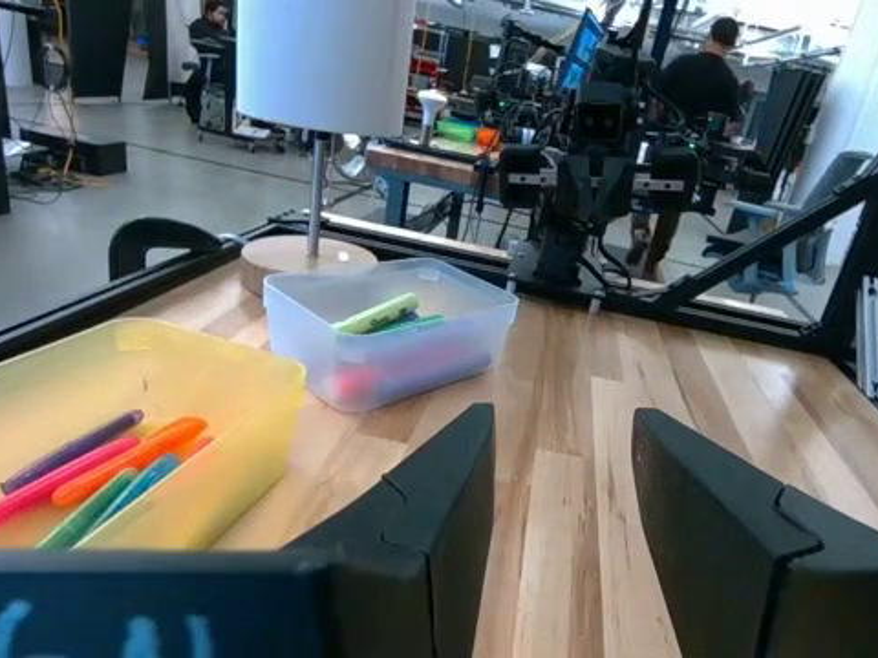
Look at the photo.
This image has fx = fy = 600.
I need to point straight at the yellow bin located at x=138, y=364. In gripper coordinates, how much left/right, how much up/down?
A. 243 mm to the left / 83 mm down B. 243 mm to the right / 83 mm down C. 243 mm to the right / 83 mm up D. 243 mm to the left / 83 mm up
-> A.
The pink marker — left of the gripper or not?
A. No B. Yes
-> B.
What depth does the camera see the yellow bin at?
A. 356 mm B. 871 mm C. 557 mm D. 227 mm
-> A.
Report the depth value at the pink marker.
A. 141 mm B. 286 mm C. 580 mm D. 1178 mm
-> B.
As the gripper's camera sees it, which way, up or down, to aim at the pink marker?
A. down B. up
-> A.
